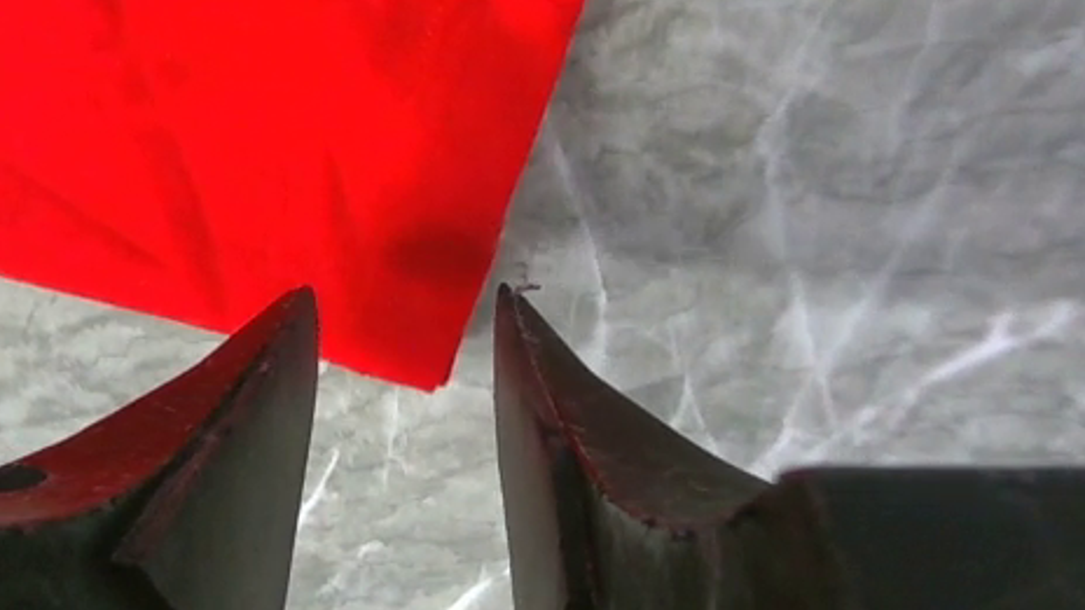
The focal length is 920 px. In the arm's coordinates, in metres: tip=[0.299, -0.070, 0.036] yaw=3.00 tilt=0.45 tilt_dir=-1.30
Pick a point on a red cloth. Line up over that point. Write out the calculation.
Red cloth: pixel (54, 3)
Spot straight below the gripper: (426, 255)
Gap right in the picture ≈ -0.064 m
Gap up in the picture ≈ 0.043 m
Picture right, in the arm's axes = (cos(yaw), sin(yaw)) = (cos(3.00), sin(3.00)) = (-0.990, 0.141)
Picture up, in the arm's axes = (-sin(yaw), cos(yaw)) = (-0.141, -0.990)
Move = gap right × picture right + gap up × picture up = -0.064 × (-0.990, 0.141) + 0.043 × (-0.141, -0.990) = (0.057, -0.052) m
Goal = tip + move = (0.299, -0.070) + (0.057, -0.052) = (0.356, -0.122) m
Distance to move = √(0.057² + (-0.052)²) = 0.077 m
Lined up to begin with (within 0.02 m)? 0.077 ≥ 0.02, so no
